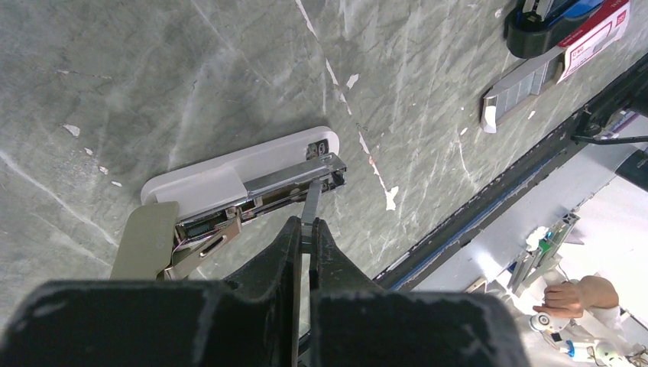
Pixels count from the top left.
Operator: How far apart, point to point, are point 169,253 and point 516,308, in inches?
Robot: 47.8 inches.
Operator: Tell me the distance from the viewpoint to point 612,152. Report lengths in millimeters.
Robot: 629 millimeters.
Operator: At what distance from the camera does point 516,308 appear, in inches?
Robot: 41.6 inches.
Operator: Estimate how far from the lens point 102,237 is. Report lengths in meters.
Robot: 0.158 meters.
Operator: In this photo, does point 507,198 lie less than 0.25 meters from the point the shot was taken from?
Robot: No.
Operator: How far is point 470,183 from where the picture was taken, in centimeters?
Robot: 35.4 centimeters.
